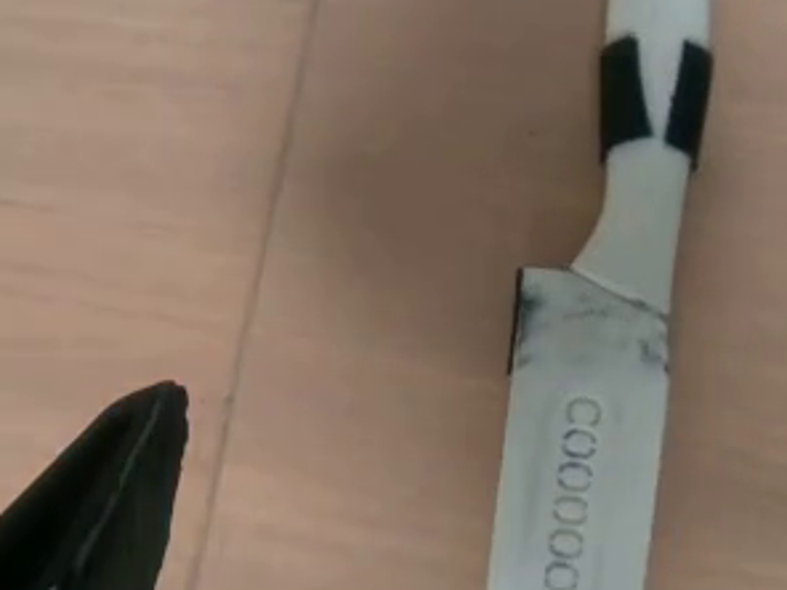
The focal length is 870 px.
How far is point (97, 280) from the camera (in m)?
0.270
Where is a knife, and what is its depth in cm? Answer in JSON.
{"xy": [586, 405], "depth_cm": 24.4}
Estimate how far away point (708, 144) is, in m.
0.269
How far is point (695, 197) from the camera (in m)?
0.266
